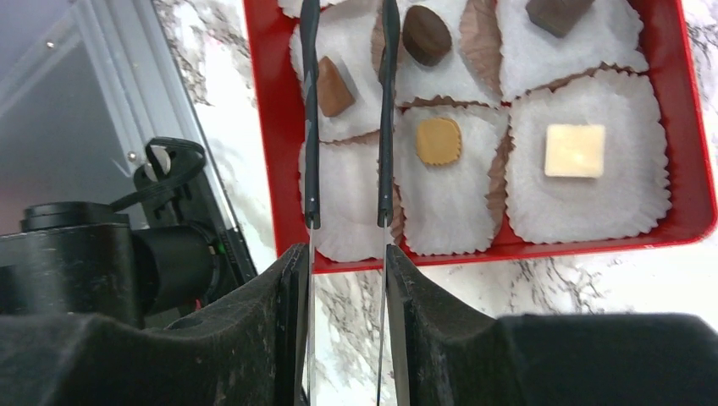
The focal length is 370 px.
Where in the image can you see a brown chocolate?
[332, 87]

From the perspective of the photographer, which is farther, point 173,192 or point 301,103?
point 173,192

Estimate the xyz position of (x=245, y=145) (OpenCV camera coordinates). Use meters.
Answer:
(-0.092, -0.048, 0.290)

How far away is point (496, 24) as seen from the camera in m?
0.21

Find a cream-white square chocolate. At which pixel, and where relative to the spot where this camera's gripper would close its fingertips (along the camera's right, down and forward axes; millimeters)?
[575, 151], offset (116, -46, 39)

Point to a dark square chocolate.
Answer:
(558, 13)

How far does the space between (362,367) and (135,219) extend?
23.8 cm

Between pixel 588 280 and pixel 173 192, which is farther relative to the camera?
pixel 173 192

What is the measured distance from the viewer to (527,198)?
0.21 m

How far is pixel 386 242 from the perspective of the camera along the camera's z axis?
0.767 feet

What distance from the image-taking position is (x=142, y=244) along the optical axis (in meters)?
0.24

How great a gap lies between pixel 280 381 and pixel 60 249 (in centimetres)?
15.6

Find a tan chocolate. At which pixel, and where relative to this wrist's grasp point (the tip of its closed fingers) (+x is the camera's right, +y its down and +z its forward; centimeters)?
(439,140), offset (5.1, -5.6, 6.5)

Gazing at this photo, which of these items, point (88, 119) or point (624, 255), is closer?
point (624, 255)

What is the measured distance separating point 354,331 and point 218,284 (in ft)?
0.38

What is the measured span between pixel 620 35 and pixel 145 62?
1.178 ft

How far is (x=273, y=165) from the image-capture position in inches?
8.42

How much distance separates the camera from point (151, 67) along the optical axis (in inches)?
12.81

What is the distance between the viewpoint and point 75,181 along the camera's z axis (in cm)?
37.0

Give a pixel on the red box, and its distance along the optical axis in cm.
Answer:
(685, 127), 15.0 cm

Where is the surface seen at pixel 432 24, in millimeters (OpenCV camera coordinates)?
(42, -107, 217)

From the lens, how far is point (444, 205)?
0.732 feet

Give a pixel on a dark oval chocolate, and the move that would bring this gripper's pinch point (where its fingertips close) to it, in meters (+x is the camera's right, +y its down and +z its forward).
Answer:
(426, 34), offset (0.044, -0.121, 0.069)
